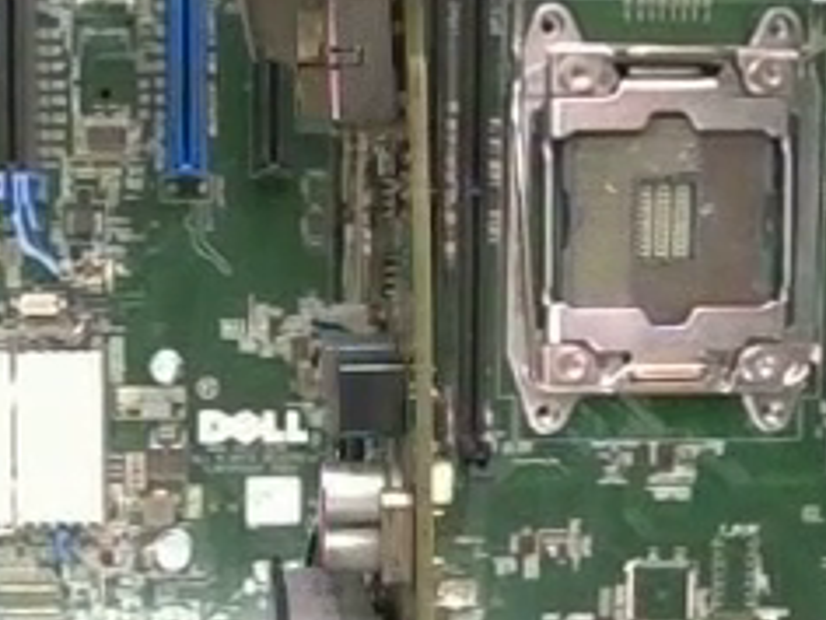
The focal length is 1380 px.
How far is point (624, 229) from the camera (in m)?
0.333
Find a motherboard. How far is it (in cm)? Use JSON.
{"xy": [85, 334], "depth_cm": 33.3}
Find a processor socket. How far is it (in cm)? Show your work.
Pixel: (659, 159)
Opposite edges: (661, 392), (667, 45)
Span in pixels = sqrt((667 - 661)^2 + (392 - 45)^2) = 347 px
True span ≈ 8.3 cm
Depth = focal length * true span / span in pixels = 1380 * 8.3 / 347 = 33.0 cm
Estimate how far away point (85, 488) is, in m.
0.330
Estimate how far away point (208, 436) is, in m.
0.336
